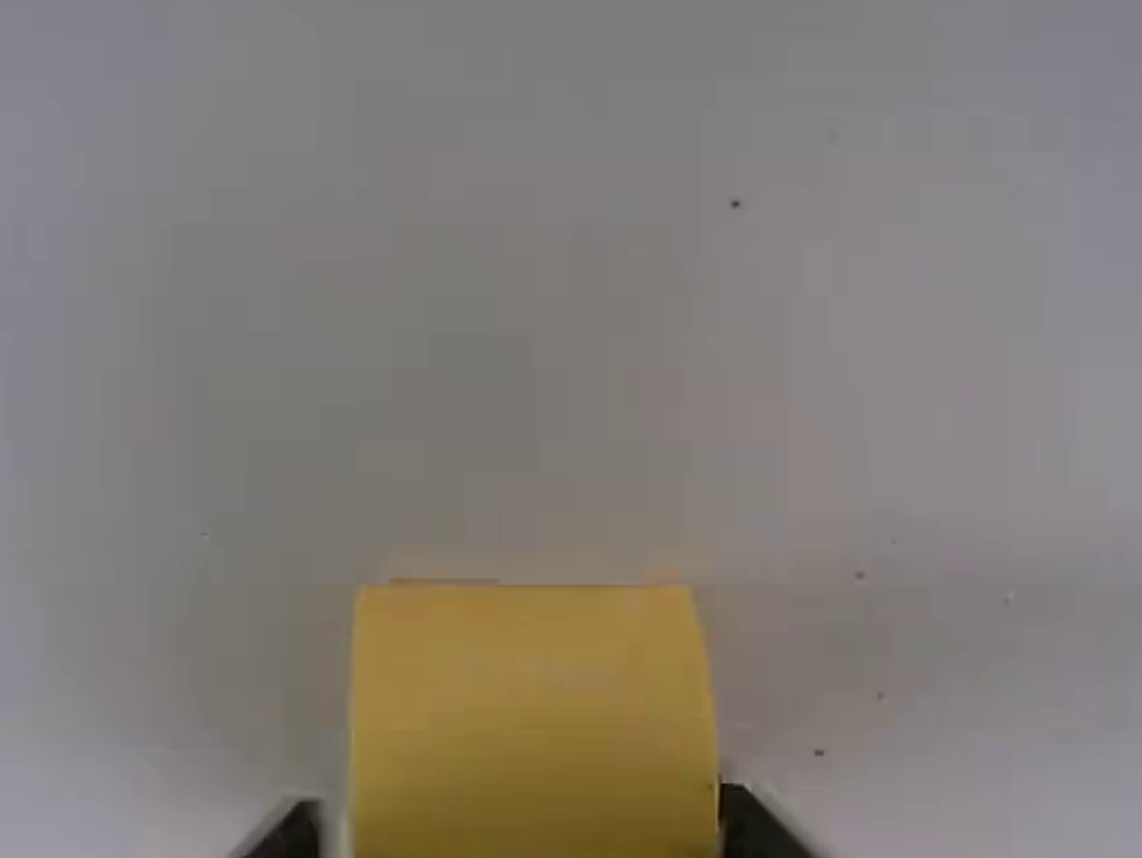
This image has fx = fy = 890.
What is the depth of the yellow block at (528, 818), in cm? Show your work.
Real size ≈ 3.2 cm
Edge pixels: (348, 818), (718, 818)
Apparent size = 718 - 348 = 370 px
Depth = focal length × real size / apparent size = 890 × 3.2 / 370 = 7.7 cm
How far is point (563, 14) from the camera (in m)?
0.059
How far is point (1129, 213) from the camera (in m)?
0.070
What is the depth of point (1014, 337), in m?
0.076
